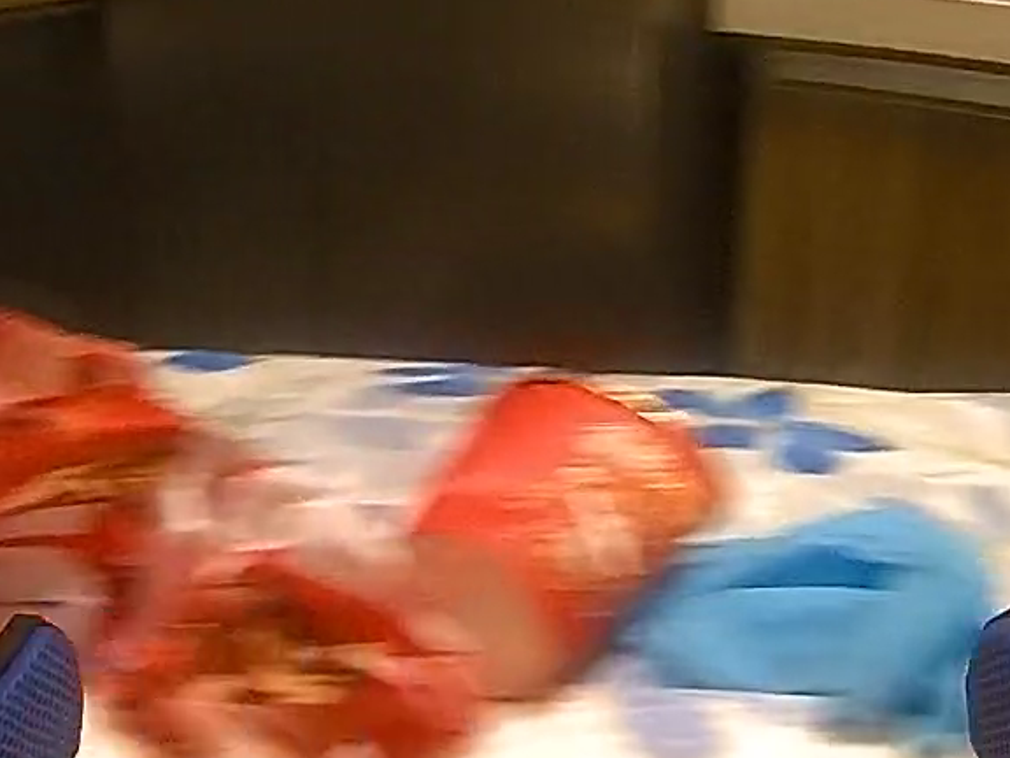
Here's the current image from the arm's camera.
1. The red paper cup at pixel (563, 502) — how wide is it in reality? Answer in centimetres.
6.2cm
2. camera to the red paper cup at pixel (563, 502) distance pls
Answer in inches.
10.8in
